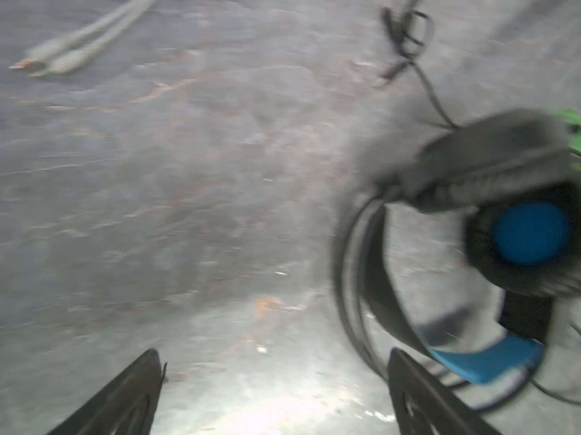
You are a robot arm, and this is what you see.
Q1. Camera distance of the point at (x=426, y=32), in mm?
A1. 307 millimeters

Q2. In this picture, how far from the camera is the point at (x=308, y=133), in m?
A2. 0.224 meters

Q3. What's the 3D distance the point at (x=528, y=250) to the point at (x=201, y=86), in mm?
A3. 297 millimeters

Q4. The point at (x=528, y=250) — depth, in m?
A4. 0.212 meters

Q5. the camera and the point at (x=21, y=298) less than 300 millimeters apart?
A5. yes

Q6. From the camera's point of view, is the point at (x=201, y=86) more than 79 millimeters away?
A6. yes

